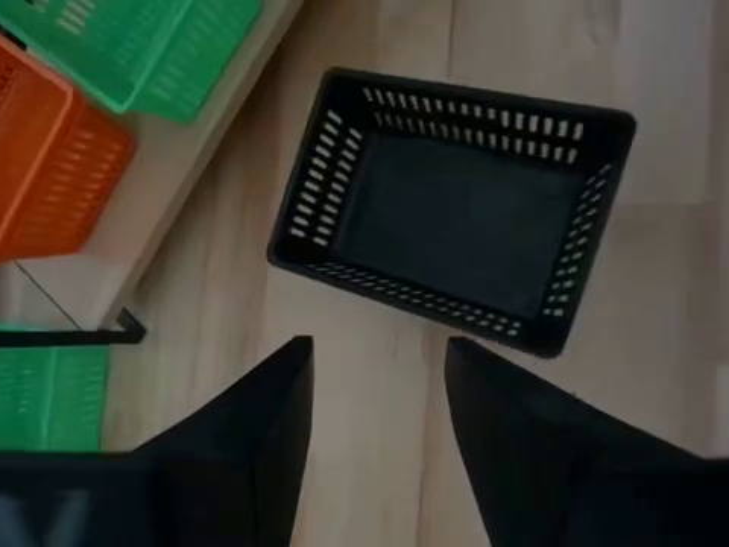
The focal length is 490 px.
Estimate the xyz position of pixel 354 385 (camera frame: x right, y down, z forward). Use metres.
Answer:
(-0.006, 0.068, 0.298)

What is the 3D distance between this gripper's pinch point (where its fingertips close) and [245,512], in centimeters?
5.9

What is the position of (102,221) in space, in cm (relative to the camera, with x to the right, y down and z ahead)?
(-17.4, -3.5, 31.8)

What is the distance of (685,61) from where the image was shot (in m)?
0.26

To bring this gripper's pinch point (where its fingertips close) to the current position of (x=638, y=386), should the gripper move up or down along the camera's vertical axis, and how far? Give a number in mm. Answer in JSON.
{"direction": "down", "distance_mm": 37}

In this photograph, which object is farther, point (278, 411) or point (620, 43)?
point (620, 43)

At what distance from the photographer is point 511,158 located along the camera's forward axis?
11.18 inches

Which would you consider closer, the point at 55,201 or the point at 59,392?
the point at 55,201

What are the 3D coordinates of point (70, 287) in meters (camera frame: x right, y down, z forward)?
(-0.197, 0.010, 0.320)

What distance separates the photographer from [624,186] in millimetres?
265

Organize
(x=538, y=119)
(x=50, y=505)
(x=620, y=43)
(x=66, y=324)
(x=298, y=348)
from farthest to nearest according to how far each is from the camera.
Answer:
(x=66, y=324), (x=620, y=43), (x=538, y=119), (x=298, y=348), (x=50, y=505)

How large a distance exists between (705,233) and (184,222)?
0.32 metres

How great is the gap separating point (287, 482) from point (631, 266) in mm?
238

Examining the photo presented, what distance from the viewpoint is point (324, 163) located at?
0.937 ft

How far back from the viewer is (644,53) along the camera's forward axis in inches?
10.60

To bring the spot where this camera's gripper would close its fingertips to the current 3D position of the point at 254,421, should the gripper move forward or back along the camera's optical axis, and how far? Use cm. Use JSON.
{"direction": "back", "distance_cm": 4.3}

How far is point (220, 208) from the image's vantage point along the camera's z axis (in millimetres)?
344

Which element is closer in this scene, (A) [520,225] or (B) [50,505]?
(B) [50,505]

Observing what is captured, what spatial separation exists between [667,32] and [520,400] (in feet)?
0.91

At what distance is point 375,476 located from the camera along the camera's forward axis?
287mm

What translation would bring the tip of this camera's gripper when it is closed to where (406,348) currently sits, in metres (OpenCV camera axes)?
(0.019, 0.024, 0.181)

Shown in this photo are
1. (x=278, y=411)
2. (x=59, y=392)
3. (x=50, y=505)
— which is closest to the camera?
(x=50, y=505)

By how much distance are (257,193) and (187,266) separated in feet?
0.24

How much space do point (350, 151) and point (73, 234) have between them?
0.18 metres

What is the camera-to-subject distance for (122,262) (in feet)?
1.02

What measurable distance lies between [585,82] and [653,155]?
55 mm

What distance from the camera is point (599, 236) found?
218mm
